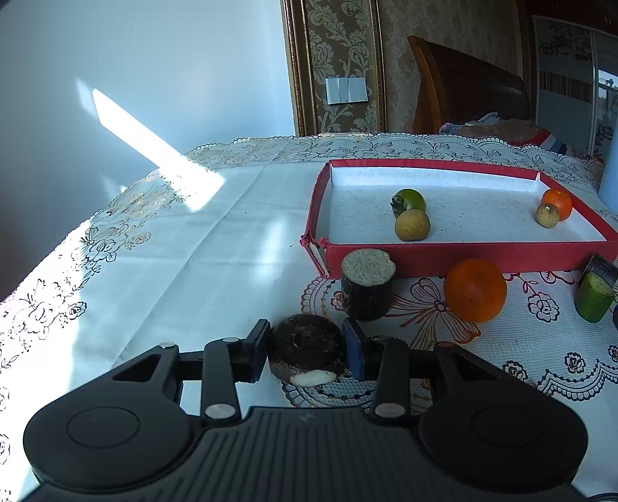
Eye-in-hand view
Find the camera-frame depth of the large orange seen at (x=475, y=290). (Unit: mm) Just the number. 148
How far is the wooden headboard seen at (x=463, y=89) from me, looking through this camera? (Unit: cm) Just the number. 108.8
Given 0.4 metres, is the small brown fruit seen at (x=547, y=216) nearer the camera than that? yes
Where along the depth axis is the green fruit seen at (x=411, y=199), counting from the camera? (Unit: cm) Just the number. 24.6
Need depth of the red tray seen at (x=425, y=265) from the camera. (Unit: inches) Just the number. 7.4
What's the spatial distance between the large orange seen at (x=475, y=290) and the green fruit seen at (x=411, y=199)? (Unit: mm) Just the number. 121
